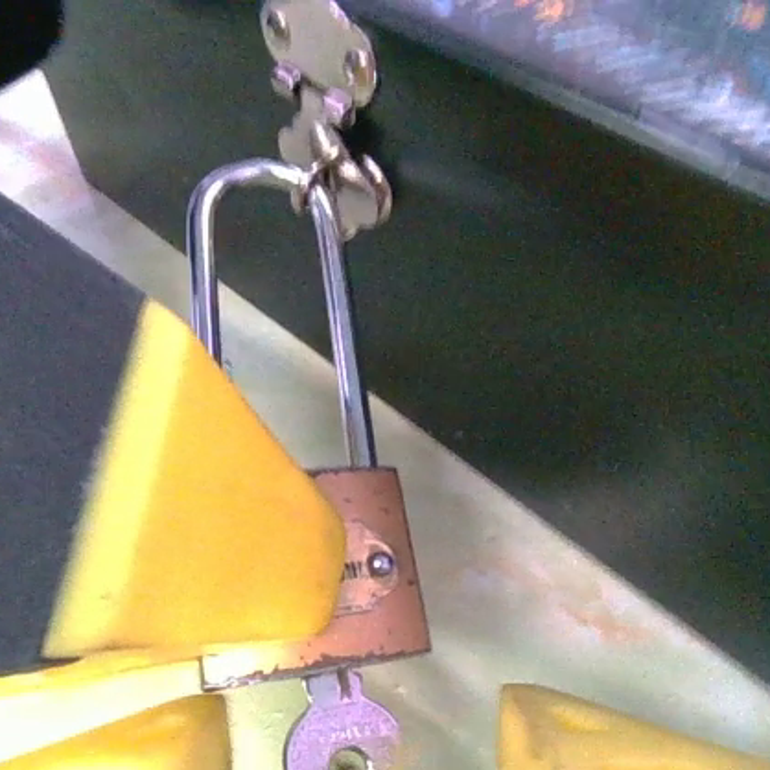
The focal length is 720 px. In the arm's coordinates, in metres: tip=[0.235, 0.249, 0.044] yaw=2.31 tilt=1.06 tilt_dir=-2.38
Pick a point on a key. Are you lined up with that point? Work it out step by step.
Key: pixel (341, 746)
Where the gripper would land if lowered vertically: (363, 724)
Gap right in the picture: about -0.003 m
Gap up in the picture: about -0.003 m
Picture right, in the arm's axes = (cos(yaw), sin(yaw)) = (cos(2.31), sin(2.31)) = (-0.674, 0.739)
Picture up, in the arm's axes = (-sin(yaw), cos(yaw)) = (-0.739, -0.674)
Move = gap right * picture right + gap up * picture up = -0.003 * (-0.674, 0.739) + (-0.003) * (-0.739, -0.674) = (0.004, 0.000) m
Target = tip + move = (0.235, 0.249) + (0.004, 0.000) = (0.239, 0.249) m
Length of the move = sqrt(0.004^2 + 0.000^2) = 0.004 m
Lined up (within 0.02 m)? 0.004 < 0.02, so yes
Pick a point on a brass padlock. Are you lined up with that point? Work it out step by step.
Brass padlock: pixel (373, 581)
Where the gripper would land if lowered vertically: (363, 724)
Gap right in the picture: about 0.002 m
Gap up in the picture: about 0.014 m
Picture right, in the arm's axes = (cos(yaw), sin(yaw)) = (cos(2.31), sin(2.31)) = (-0.674, 0.739)
Picture up, in the arm's axes = (-sin(yaw), cos(yaw)) = (-0.739, -0.674)
Move = gap right * picture right + gap up * picture up = 0.002 * (-0.674, 0.739) + 0.014 * (-0.739, -0.674) = (-0.012, -0.008) m
Target = tip + move = (0.235, 0.249) + (-0.012, -0.008) = (0.223, 0.241) m
Length of the move = sqrt((-0.012)^2 + (-0.008)^2) = 0.014 m
Lined up (within 0.02 m)? 0.014 < 0.02, so yes
